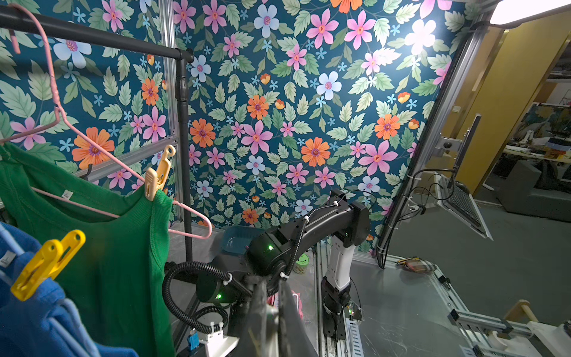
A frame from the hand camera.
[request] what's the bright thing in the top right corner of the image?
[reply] It's a ceiling light that's switched on.
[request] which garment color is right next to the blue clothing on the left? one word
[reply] Green
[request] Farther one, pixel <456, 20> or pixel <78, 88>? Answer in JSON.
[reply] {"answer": "pixel <456, 20>"}
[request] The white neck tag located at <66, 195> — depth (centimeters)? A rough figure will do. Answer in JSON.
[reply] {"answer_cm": 31}
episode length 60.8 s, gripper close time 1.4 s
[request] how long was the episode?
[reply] The episode was 60.8 s long.
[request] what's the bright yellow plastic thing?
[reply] a clothespin
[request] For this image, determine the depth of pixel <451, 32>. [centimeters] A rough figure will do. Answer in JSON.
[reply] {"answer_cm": 64}
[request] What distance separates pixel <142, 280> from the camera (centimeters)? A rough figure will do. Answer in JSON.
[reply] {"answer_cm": 32}
